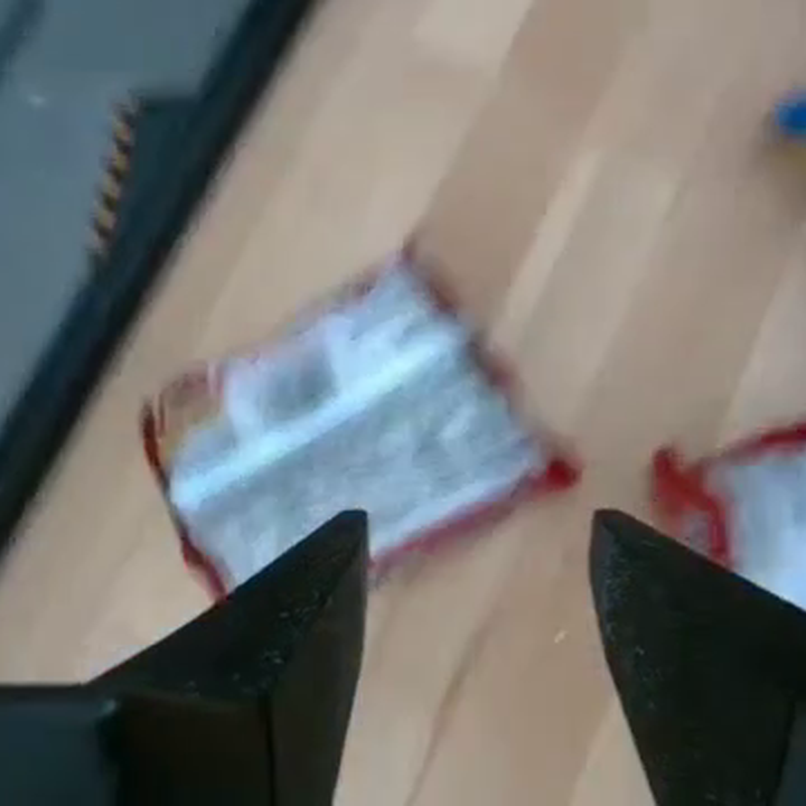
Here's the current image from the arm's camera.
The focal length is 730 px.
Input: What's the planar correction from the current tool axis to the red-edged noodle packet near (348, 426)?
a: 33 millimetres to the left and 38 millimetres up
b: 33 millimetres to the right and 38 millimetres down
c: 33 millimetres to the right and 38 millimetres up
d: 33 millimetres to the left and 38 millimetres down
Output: d: 33 millimetres to the left and 38 millimetres down
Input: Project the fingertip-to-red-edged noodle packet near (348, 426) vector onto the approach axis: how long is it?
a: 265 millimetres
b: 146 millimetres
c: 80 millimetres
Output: b: 146 millimetres
